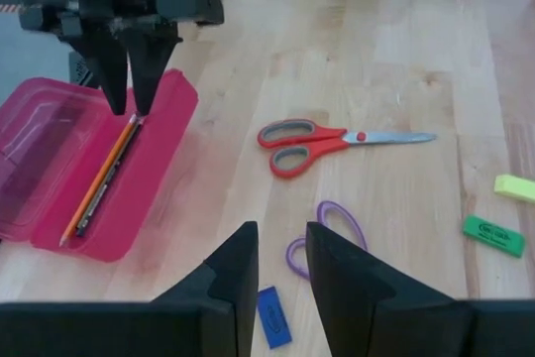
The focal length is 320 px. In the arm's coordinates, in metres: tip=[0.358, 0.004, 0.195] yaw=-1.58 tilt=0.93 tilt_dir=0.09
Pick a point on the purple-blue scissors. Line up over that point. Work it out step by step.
Purple-blue scissors: pixel (327, 204)
Where the gripper would land: (297, 329)
Gap right in the picture ≈ 0.038 m
Gap up in the picture ≈ 0.114 m
Picture right, in the arm's axes = (cos(yaw), sin(yaw)) = (cos(-1.58), sin(-1.58)) = (-0.009, -1.000)
Picture up, in the arm's axes = (-sin(yaw), cos(yaw)) = (1.000, -0.009)
Move = gap right × picture right + gap up × picture up = 0.038 × (-0.009, -1.000) + 0.114 × (1.000, -0.009) = (0.114, -0.039) m
New position = tip + move = (0.358, 0.004) + (0.114, -0.039) = (0.472, -0.035) m
Distance to move = √(0.114² + (-0.039)²) = 0.120 m
Lined up already (within 0.02 m)? 0.120 ≥ 0.02, so no
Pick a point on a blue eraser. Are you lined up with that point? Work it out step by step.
Blue eraser: pixel (269, 308)
Where the gripper would land: (297, 329)
Gap right in the picture ≈ -0.023 m
Gap up in the picture ≈ 0.016 m
Picture right, in the arm's axes = (cos(yaw), sin(yaw)) = (cos(-1.58), sin(-1.58)) = (-0.009, -1.000)
Picture up, in the arm's axes = (-sin(yaw), cos(yaw)) = (1.000, -0.009)
Move = gap right × picture right + gap up × picture up = -0.023 × (-0.009, -1.000) + 0.016 × (1.000, -0.009) = (0.016, 0.023) m
New position = tip + move = (0.358, 0.004) + (0.016, 0.023) = (0.374, 0.027) m
Distance to move = √(0.016² + 0.023²) = 0.028 m
Lined up (within 0.02 m)? 0.028 ≥ 0.02, so no
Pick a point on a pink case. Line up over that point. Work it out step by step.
Pink case: pixel (12, 184)
Where the gripper would land: (297, 329)
Gap right in the picture ≈ -0.336 m
Gap up in the picture ≈ 0.164 m
Picture right, in the arm's axes = (cos(yaw), sin(yaw)) = (cos(-1.58), sin(-1.58)) = (-0.009, -1.000)
Picture up, in the arm's axes = (-sin(yaw), cos(yaw)) = (1.000, -0.009)
Move = gap right × picture right + gap up × picture up = -0.336 × (-0.009, -1.000) + 0.164 × (1.000, -0.009) = (0.167, 0.335) m
New position = tip + move = (0.358, 0.004) + (0.167, 0.335) = (0.525, 0.339) m
Distance to move = √(0.167² + 0.335²) = 0.374 m
Lined up already (within 0.02 m)? 0.374 ≥ 0.02, so no
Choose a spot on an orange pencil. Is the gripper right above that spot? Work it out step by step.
Orange pencil: pixel (123, 138)
Where the gripper would land: (297, 329)
Gap right in the picture ≈ -0.203 m
Gap up in the picture ≈ 0.222 m
Picture right, in the arm's axes = (cos(yaw), sin(yaw)) = (cos(-1.58), sin(-1.58)) = (-0.009, -1.000)
Picture up, in the arm's axes = (-sin(yaw), cos(yaw)) = (1.000, -0.009)
Move = gap right × picture right + gap up × picture up = -0.203 × (-0.009, -1.000) + 0.222 × (1.000, -0.009) = (0.224, 0.201) m
New position = tip + move = (0.358, 0.004) + (0.224, 0.201) = (0.582, 0.205) m
Distance to move = √(0.224² + 0.201²) = 0.301 m
Lined up (within 0.02 m)? 0.301 ≥ 0.02, so no
